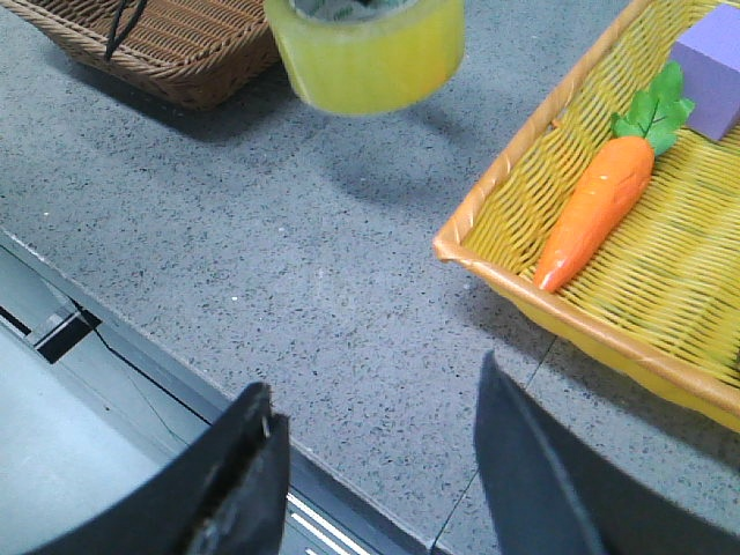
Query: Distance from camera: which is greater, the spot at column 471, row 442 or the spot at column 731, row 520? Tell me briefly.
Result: The spot at column 731, row 520 lies farther out.
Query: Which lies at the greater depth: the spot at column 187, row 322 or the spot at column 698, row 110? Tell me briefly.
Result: The spot at column 698, row 110 is the farther one.
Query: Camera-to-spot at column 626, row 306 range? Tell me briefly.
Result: Close to 34.2cm.
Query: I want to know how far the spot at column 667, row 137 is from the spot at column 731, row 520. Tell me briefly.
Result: Estimated: 23.8cm.
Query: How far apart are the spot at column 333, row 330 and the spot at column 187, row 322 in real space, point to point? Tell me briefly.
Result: Around 9.0cm.
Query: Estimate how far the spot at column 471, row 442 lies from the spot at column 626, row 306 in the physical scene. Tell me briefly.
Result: Best guess: 27.4cm.
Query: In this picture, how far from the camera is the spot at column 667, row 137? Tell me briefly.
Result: Looks like 38.6cm.
